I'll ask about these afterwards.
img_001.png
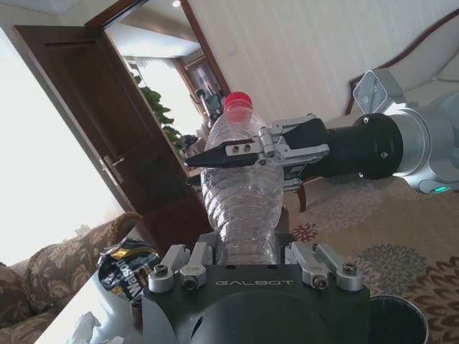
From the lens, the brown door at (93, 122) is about 6.9 feet away.
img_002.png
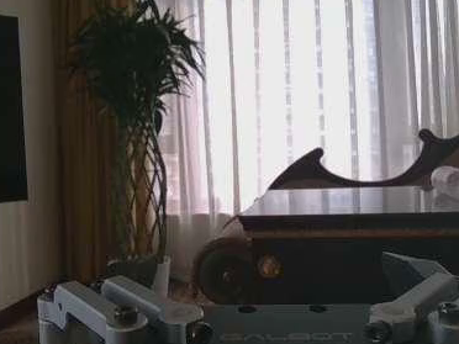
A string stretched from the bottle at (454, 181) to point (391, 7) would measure 7.5 feet.
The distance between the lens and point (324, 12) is 9.8 feet.
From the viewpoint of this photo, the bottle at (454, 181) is 3.2 feet away.
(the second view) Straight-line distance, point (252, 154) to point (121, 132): 3.1 feet.
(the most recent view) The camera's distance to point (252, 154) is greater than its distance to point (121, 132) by 2.2 feet.
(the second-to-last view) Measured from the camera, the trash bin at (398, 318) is 2.8 feet away.
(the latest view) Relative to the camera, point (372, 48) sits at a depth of 9.7 feet.
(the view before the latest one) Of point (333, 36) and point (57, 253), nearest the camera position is point (57, 253).
